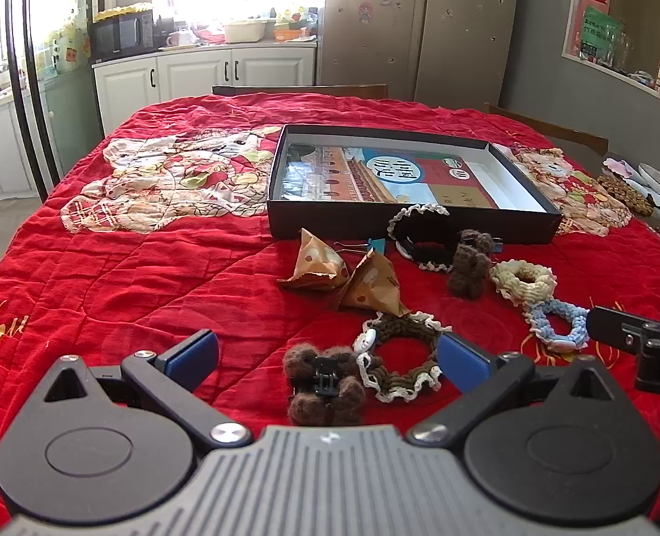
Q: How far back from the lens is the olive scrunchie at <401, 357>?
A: 0.23 m
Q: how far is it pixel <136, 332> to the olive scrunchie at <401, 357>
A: 0.19 m
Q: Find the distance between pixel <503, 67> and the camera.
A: 1.33 m
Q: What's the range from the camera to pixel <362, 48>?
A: 1.28 m
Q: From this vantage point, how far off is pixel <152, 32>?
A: 1.40 m
